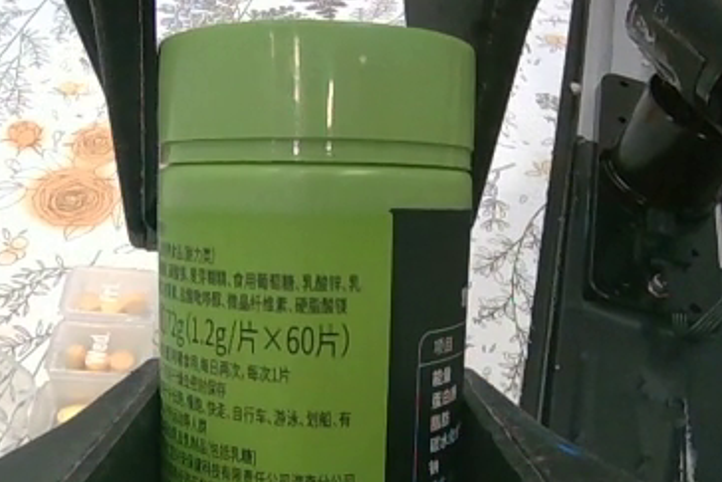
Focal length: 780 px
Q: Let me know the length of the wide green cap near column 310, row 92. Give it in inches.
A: 1.8
